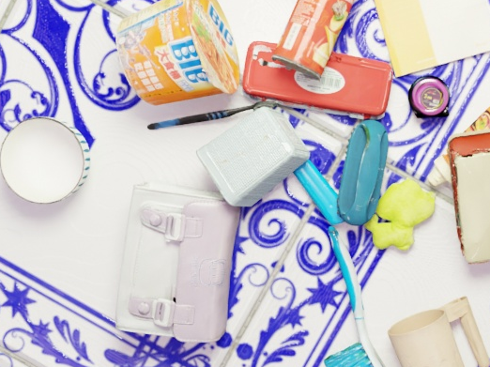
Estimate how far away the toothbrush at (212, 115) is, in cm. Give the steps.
Edges: (148, 128), (275, 103)
Physical span across the view ≈ 17.6 cm
Apparent span = √((275 − 148)² + (128 − 103)²) = 129 px
Focal length ≈ 860 px
Distance from the camera = focal length × physical span / apparent span = 860 × 17.6 / 129 = 117.3 cm
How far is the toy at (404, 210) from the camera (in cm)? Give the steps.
Edges: (418, 184), (376, 247)
Physical span across the view ≈ 10.4 cm
Apparent span = √((418 − 376)² + (247 − 184)²) = 76 px
Distance from the camera = focal length × physical span / apparent span = 860 × 10.4 / 76 = 117.7 cm
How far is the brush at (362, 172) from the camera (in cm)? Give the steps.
Edges: (372, 119), (354, 225)
Physical span across the view ≈ 14.3 cm
Apparent span = √((372 − 354)² + (225 − 119)²) = 108 px
Distance from the camera = focal length × physical span / apparent span = 860 × 14.3 / 108 = 113.9 cm
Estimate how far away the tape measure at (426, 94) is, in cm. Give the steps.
Edges: (429, 75), (429, 118)
Physical span across the view ≈ 5.7 cm
Apparent span = 118 − 75 = 43 px
Distance from the camera = focal length × physical span / apparent span = 860 × 5.7 / 43 = 114.0 cm
